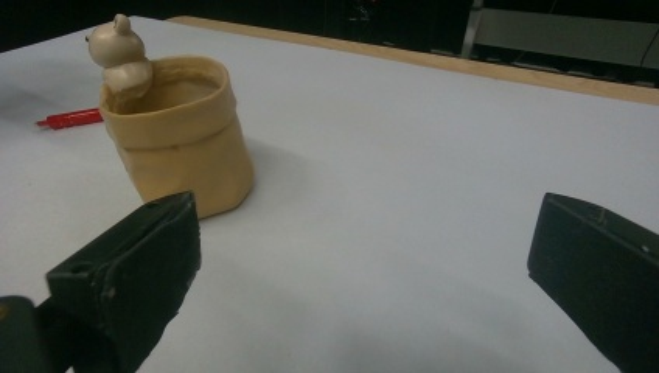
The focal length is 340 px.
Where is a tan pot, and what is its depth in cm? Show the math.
Location: (174, 131)
Edge pixels: (120, 155), (239, 122)
Apparent size = √((239 - 120)² + (155 - 122)²) = 123 px
Real size ≈ 6.2 cm
Depth = focal length · real size / apparent size = 340 · 6.2 / 123 = 17.1 cm
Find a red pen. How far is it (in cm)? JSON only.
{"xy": [83, 117], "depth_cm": 29.8}
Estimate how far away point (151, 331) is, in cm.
6.6
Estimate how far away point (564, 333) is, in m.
0.150
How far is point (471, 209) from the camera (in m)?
0.210
